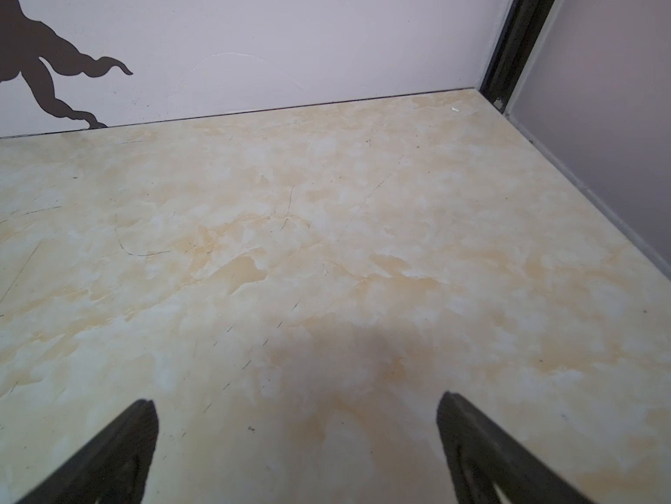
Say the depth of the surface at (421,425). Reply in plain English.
Measured from the camera, the surface at (421,425) is 17.2 centimetres away.

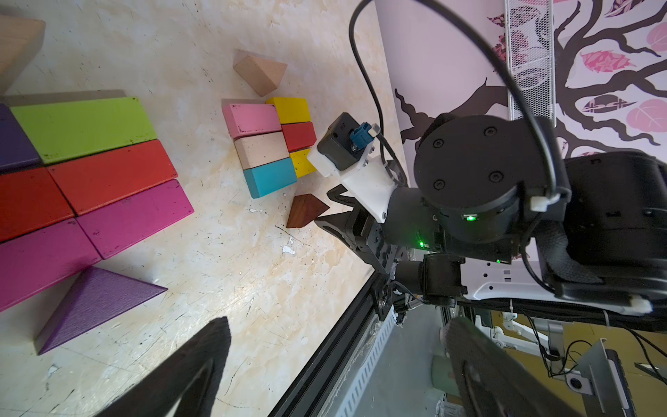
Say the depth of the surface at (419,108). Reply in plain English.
Measured from the camera, the surface at (419,108) is 71.3 centimetres away.

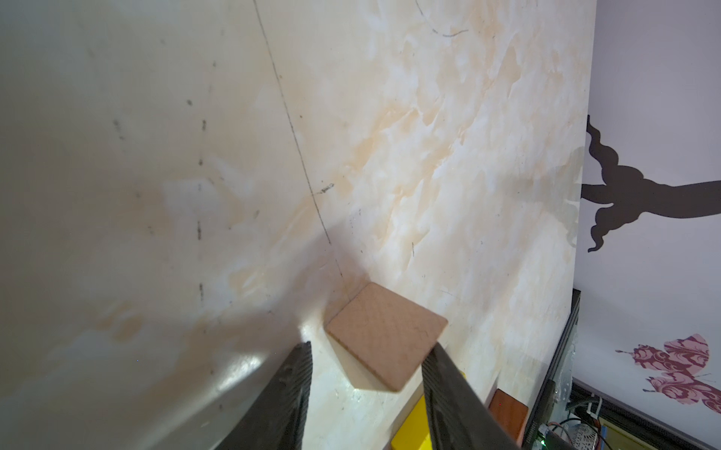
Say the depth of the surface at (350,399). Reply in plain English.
Measured from the camera, the surface at (350,399) is 11.6 centimetres away.

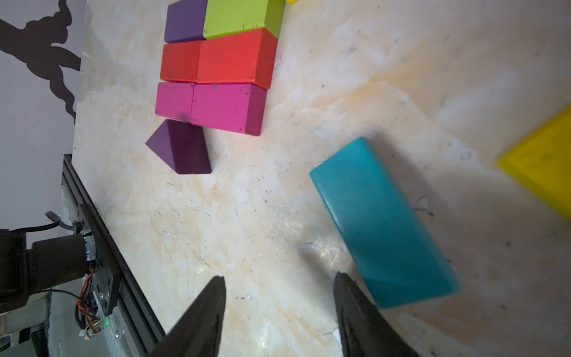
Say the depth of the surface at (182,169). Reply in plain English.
Measured from the camera, the surface at (182,169) is 14.6 centimetres away.

